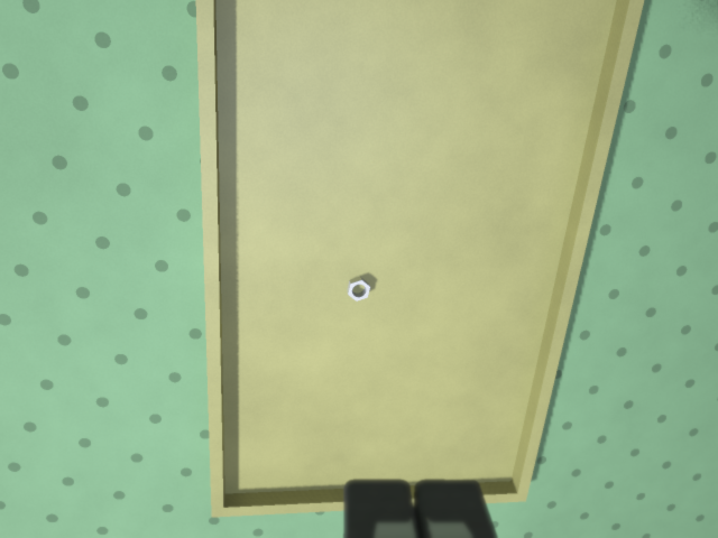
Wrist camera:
Note to self: check how much farther point 424,252 is from the camera than point 175,20. A rough figure will do.
Answer:
2 in
Is the nut near 362,293 nearer than 20 in to the camera or not?
Answer:
yes
I'd like to know which is nearer the camera: point 445,47 or point 518,230.
Answer:
point 445,47
What distance separates the tray near 408,203 from the camera? A rough figure will do.
Answer:
10 in
From the camera, how far is point 171,429? A rough figure will do.
Answer:
12 in
Between point 62,89 and point 512,232, how much farther out is the latter? A rough figure will do.
Answer:
2 in
In the actual world, the tray near 408,203 is how far from the nut near 362,293? A rough figure will do.
Answer:
2 in
